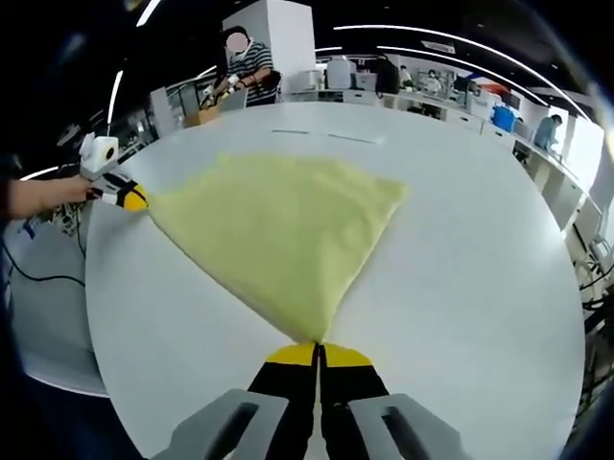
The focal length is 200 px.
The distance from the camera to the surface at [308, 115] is sixty-one centimetres.
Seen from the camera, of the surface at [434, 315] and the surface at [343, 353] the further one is the surface at [434, 315].
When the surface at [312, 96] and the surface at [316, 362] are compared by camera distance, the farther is the surface at [312, 96].
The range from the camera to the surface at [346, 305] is thirteen centimetres.
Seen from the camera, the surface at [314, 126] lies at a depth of forty-eight centimetres.
